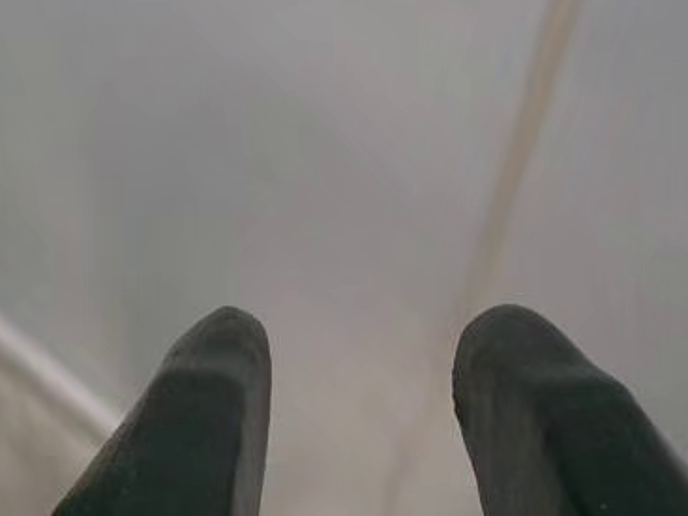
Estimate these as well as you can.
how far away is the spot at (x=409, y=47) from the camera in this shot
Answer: 23.0 centimetres.
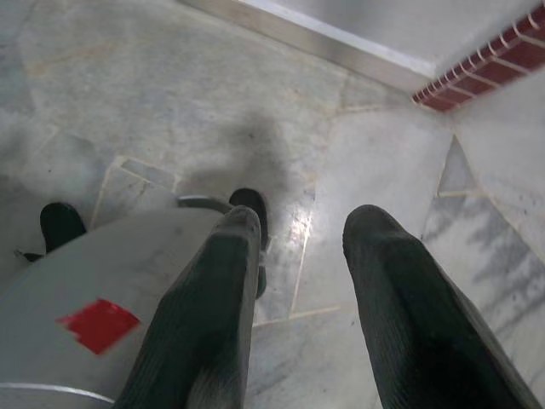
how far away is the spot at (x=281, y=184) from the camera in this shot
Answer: 63.2 centimetres.
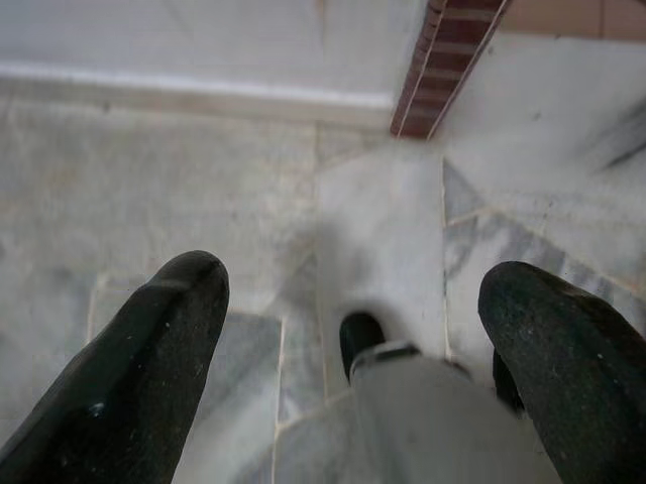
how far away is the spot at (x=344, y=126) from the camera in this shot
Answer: 70.2 centimetres.
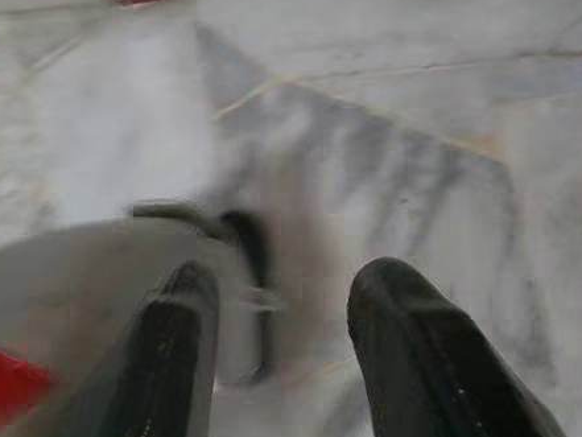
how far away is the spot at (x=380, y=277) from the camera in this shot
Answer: 9.5 centimetres.
